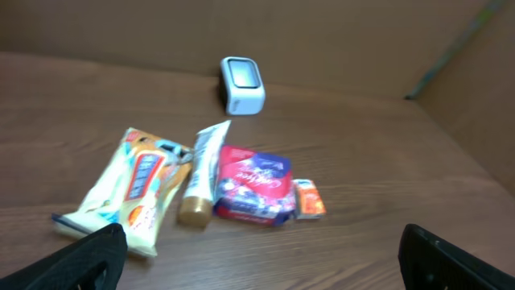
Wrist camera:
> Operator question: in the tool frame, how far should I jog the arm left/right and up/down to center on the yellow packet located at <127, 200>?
Left 18.6 cm, down 16.1 cm.
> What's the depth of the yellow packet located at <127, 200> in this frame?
Around 37.1 cm.
